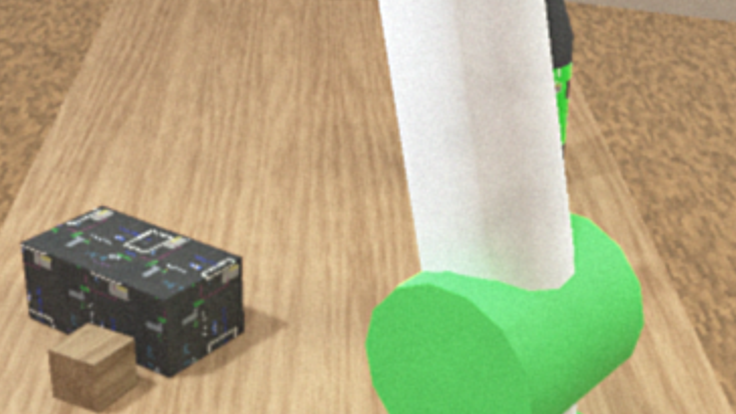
| the block seen at [92, 368] vs the surface at [11, 259] closest | the block seen at [92, 368] |
| the box seen at [136, 287] vs the surface at [480, 350] closest | the surface at [480, 350] |
| the surface at [146, 277] vs the surface at [579, 322] closest | the surface at [579, 322] |
| the surface at [366, 396] vs the surface at [251, 134] closest | the surface at [366, 396] |
| the surface at [338, 95] distance from lens | 137 centimetres |
| 3D dist the surface at [366, 396] to the box seen at [136, 287] | 17 centimetres |
| distance from the block seen at [92, 368] to the surface at [480, 350] | 29 centimetres |
